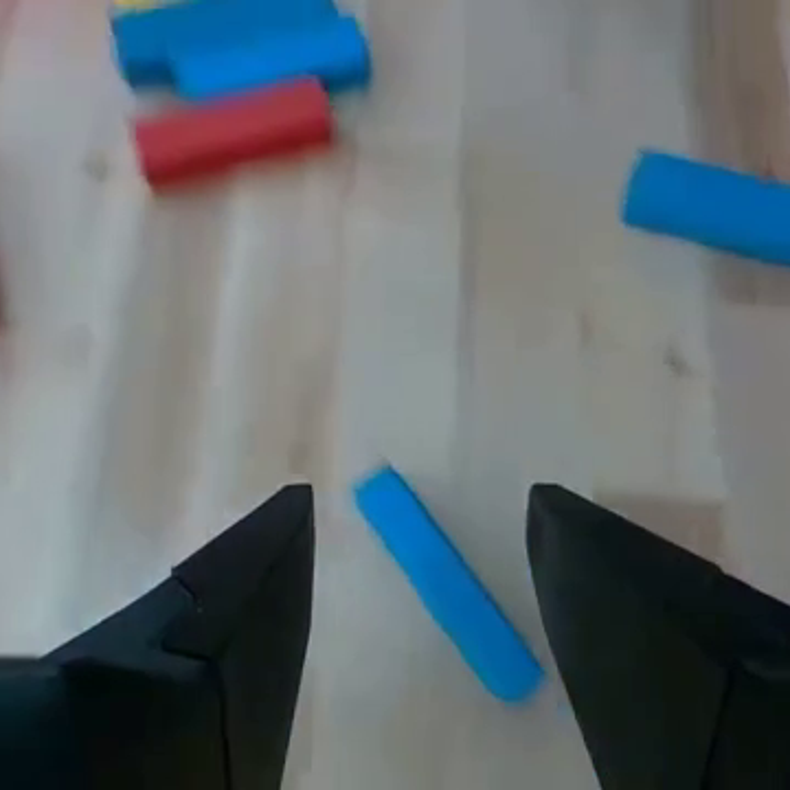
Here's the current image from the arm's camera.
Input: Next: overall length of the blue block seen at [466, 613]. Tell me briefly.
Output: At full length, the blue block seen at [466, 613] measures close to 7.6 cm.
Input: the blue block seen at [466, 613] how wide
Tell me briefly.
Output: The width across the blue block seen at [466, 613] works out to 1.7 cm.
